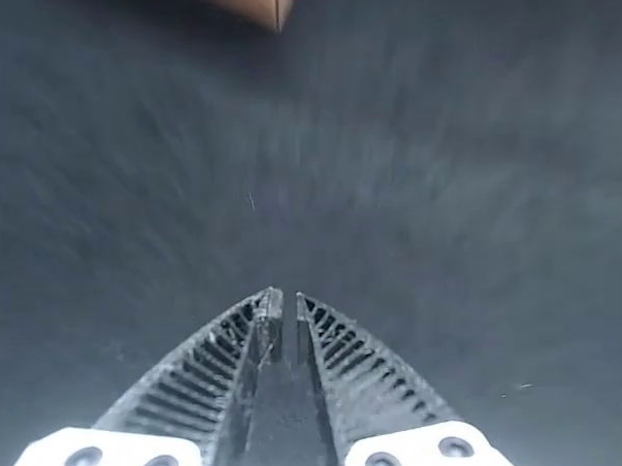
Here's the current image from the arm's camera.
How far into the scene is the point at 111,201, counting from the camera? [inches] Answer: 8.1 inches
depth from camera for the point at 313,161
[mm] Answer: 215 millimeters
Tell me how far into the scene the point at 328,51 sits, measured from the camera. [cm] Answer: 22.6 centimeters
